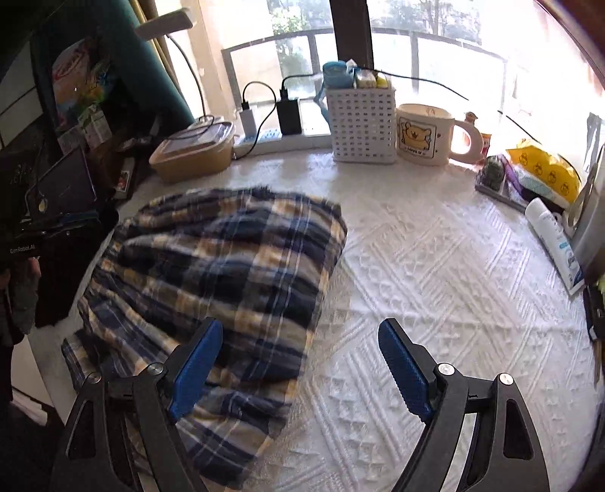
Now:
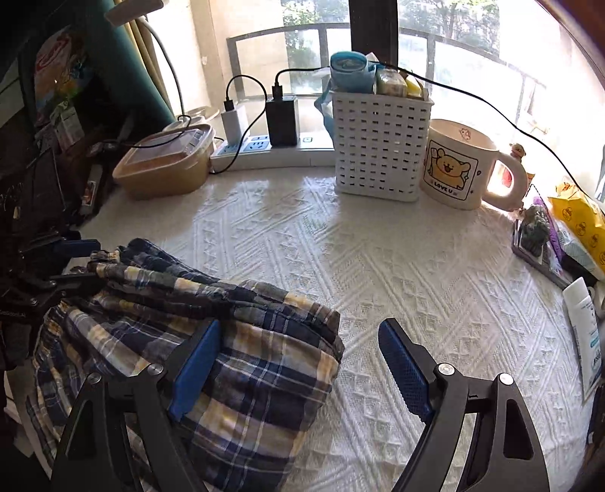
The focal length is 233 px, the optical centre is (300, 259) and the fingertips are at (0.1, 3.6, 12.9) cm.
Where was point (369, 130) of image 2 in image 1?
[353, 113]
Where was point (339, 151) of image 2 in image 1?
[334, 131]
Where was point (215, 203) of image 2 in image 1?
[241, 177]
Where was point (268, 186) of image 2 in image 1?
[283, 162]
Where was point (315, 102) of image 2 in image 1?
[313, 99]
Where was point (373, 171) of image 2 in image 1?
[360, 143]
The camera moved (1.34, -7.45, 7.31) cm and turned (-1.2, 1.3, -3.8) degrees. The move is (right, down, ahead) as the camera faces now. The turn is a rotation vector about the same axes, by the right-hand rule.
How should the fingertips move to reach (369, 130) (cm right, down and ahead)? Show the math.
Match in image 1: (353, 113)
Lens distortion: too large to triangulate
Estimated depth: about 18.6 cm
Right of the camera: about 6.5 cm
Down from the camera: about -12.0 cm
From the fingertips = (right, down, depth) - fingertips = (6.5, -12.0, 18.6) - (0.1, 3.6, 12.9) = (6.4, -15.6, 5.7) cm
Between the fingers? no
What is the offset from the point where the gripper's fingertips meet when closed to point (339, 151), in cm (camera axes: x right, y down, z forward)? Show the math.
Match in image 1: (334, 131)
Lens distortion: too large to triangulate
Estimated depth: about 21.5 cm
Right of the camera: about 4.0 cm
Down from the camera: about -10.9 cm
From the fingertips = (right, down, depth) - fingertips = (4.0, -10.9, 21.5) - (0.1, 3.6, 12.9) = (3.9, -14.5, 8.6) cm
Between the fingers? no
